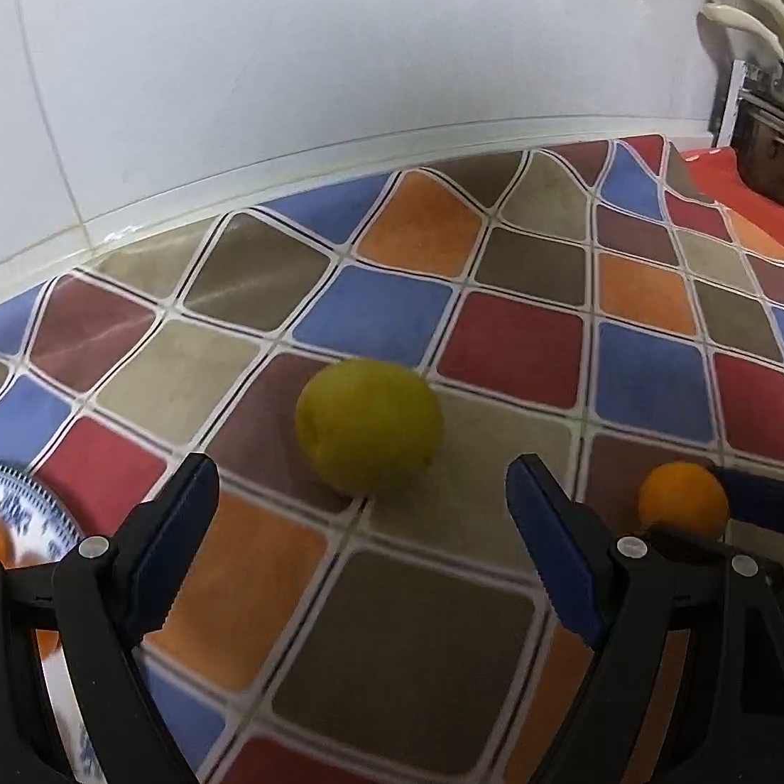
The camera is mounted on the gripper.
Input: How wide is the yellow-green round fruit at (368, 420) from the gripper's point of view?
[1] 1.9 inches
[2] 0.5 inches
[3] 0.9 inches
[4] 0.2 inches
Output: 1
Input: what depth is the yellow-green round fruit at (368, 420) at
[1] 5.2 inches
[2] 8.8 inches
Output: 1
Input: Distance of the yellow-green round fruit at (368, 420) relative to the blue-and-white plate at (45, 523)?
[1] 2.4 inches
[2] 1.6 inches
[3] 3.7 inches
[4] 5.6 inches
Output: 4
